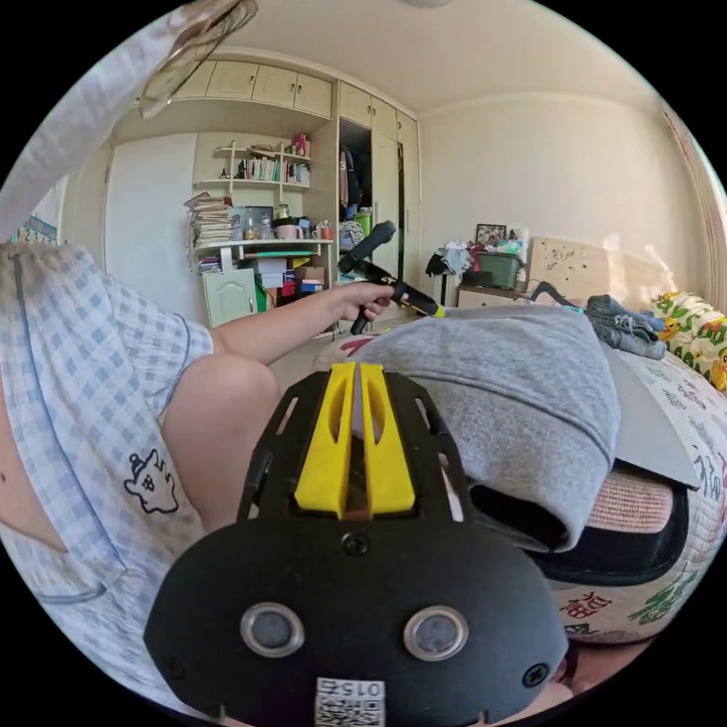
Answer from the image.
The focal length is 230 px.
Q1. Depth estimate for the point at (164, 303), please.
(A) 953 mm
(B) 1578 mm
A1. B

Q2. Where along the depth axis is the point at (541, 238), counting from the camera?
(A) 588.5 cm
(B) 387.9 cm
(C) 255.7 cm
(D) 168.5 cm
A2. D

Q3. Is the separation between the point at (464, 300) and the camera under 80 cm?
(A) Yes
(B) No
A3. B

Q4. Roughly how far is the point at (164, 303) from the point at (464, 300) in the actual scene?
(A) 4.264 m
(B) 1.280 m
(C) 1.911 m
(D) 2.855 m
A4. D

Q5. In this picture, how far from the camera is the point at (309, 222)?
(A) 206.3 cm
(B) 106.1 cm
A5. A

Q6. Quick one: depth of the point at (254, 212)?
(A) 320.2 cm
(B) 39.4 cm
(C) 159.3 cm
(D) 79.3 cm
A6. C

